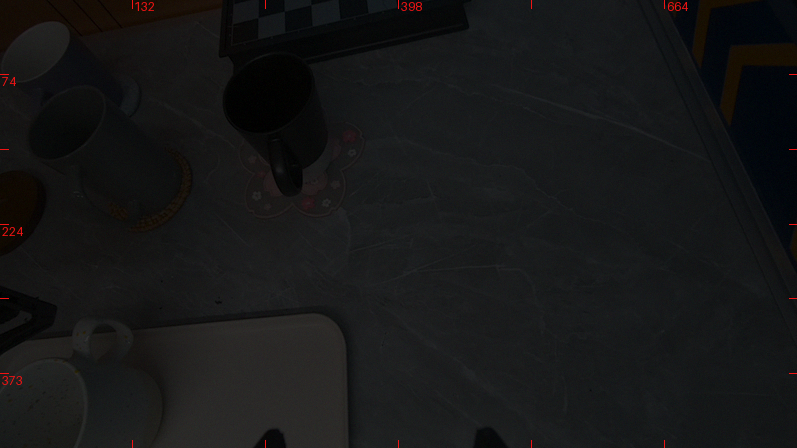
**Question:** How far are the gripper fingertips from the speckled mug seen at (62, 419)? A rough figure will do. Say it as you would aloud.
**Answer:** Fourteen inches.

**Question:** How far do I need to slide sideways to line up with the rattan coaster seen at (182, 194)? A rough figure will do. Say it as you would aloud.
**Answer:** Left by nine inches.

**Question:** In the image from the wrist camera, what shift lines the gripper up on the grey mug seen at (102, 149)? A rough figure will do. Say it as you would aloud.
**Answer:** Left by ten inches / up by zero inches.

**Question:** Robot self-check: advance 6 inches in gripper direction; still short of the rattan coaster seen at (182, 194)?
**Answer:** Yep.

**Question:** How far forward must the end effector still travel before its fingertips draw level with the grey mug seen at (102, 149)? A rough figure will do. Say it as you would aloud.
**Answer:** Eleven inches.

